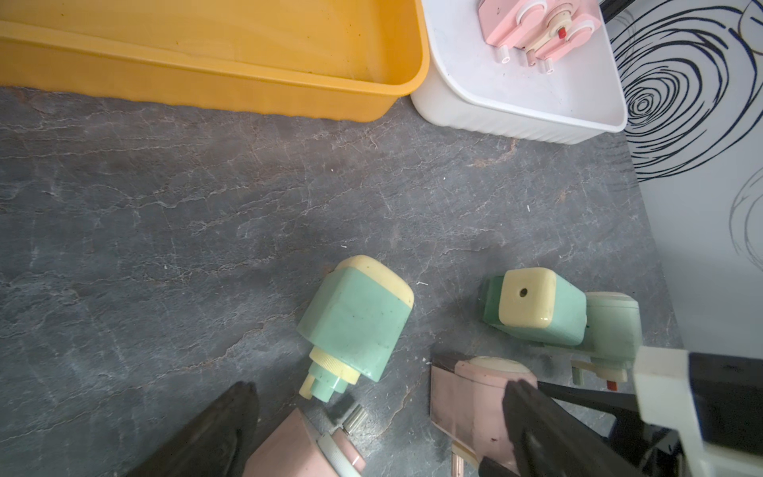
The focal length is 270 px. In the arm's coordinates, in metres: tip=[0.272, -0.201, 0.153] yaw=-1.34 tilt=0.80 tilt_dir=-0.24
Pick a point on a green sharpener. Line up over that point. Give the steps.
Green sharpener: pixel (358, 318)
Where the gripper would land: (327, 357)
Error right in the picture ≈ 0.017 m
Error up in the picture ≈ 0.022 m
Picture right, in the arm's axes = (cos(yaw), sin(yaw)) = (cos(-1.34), sin(-1.34)) = (0.229, -0.973)
Picture up, in the arm's axes = (-sin(yaw), cos(yaw)) = (0.973, 0.229)
Move = error right · picture right + error up · picture up = 0.017 · (0.229, -0.973) + 0.022 · (0.973, 0.229) = (0.025, -0.012) m
Goal = tip + move = (0.272, -0.201) + (0.025, -0.012) = (0.297, -0.213) m
Length of the move = √(0.025² + (-0.012)²) = 0.028 m
Already lined up (within 0.02 m)? 0.028 ≥ 0.02, so no
